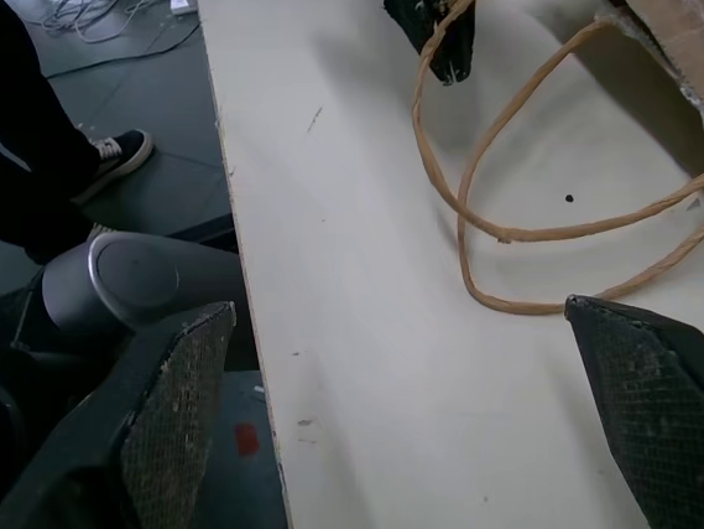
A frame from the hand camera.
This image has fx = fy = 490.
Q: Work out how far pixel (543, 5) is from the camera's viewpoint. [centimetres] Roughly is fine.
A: 24 centimetres
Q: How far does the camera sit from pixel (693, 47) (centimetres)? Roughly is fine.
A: 17 centimetres
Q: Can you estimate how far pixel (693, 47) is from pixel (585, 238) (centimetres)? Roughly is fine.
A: 7 centimetres
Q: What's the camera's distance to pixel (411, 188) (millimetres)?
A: 200 millimetres
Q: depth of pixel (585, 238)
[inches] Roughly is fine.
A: 7 inches
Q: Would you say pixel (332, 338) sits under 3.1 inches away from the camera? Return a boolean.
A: false
